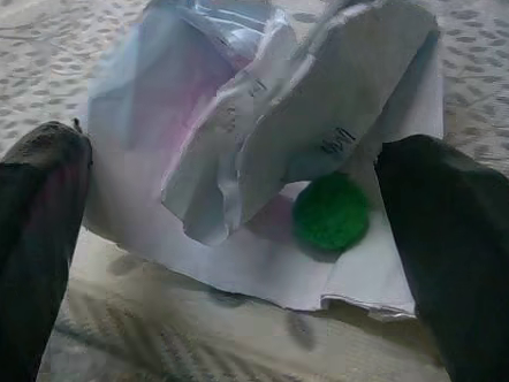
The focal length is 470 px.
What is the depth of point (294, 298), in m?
0.096
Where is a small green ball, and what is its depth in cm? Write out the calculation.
Position in the image: (329, 213)
Edge pixels: (304, 242), (359, 188)
Size in pixels = √((359 - 304)² + (242 - 188)²) = 77 px
True size ≈ 1.7 cm
Distance = focal length · true size / size in pixels = 470 · 1.7 / 77 = 10.4 cm
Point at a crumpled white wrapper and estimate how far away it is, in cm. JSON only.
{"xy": [210, 76], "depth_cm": 10.6}
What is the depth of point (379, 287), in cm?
9.0
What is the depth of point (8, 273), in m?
0.061
